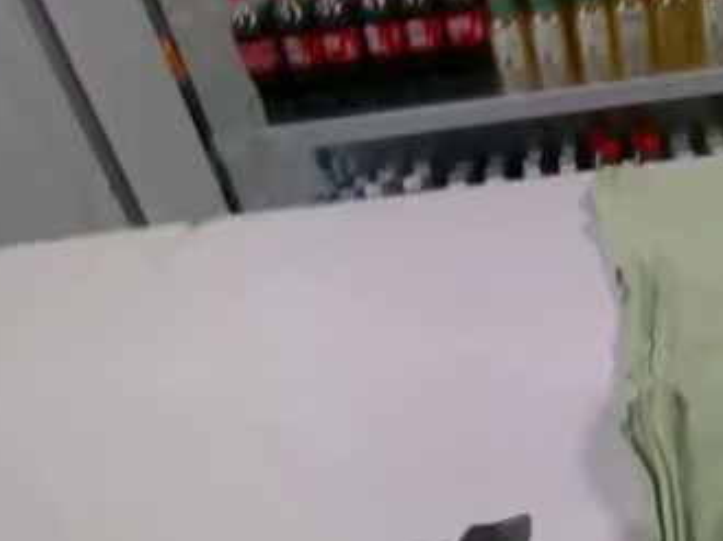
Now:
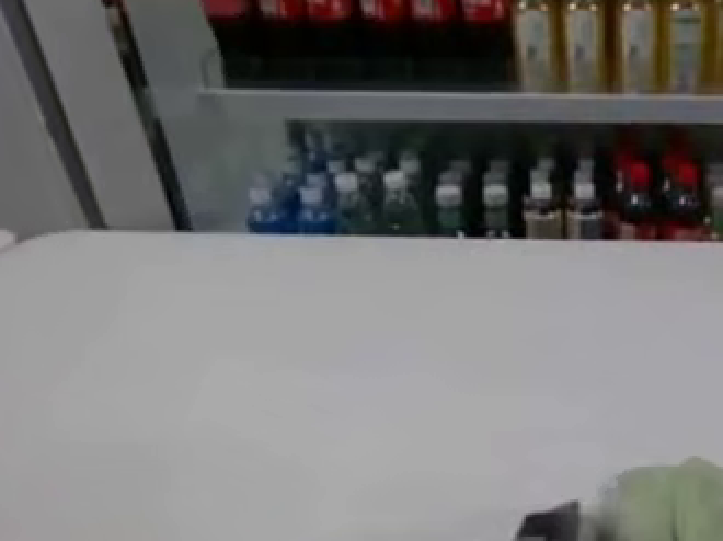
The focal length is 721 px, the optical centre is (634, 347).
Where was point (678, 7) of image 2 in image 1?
[623, 8]
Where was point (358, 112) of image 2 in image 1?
[377, 132]
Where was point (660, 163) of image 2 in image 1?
[629, 138]
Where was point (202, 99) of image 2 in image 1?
[252, 140]
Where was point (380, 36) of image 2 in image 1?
[386, 68]
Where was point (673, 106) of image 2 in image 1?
[632, 89]
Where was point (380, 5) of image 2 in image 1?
[383, 42]
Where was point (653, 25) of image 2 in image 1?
[605, 25]
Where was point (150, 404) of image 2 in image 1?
[311, 285]
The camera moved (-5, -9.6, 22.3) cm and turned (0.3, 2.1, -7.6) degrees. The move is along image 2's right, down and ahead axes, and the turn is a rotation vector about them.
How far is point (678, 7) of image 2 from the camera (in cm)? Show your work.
Same point in image 1: (623, 8)
Lens distortion: small
Without the rotation = (623, 8) rotated by (-0.3, -2.1, 7.6) degrees = (641, 12)
Shift in x = 641 - 678 = -37 px
Pixels from centre = 641 - 634 = 7 px
Depth = (focal length * move right - pixels from centre * move ahead) / shift = (721 * (-5) - 7 * 22.3) / (-37) = (-3605 - 156.1) / (-37) = -3761.1 / (-37) = 101.7 cm
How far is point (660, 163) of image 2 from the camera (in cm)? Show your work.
Same point in image 1: (629, 138)
Lens distortion: small
Without the rotation = (629, 138) rotated by (-0.3, -2.1, 7.6) degrees = (630, 141)
Shift in x = 630 - 660 = -30 px
Pixels from centre = 630 - 634 = -4 px
Depth = (focal length * move right - pixels from centre * move ahead) / shift = (721 * (-5) - (-4) * 22.3) / (-30) = (-3605 - (-89.2)) / (-30) = -3515.8 / (-30) = 117.2 cm
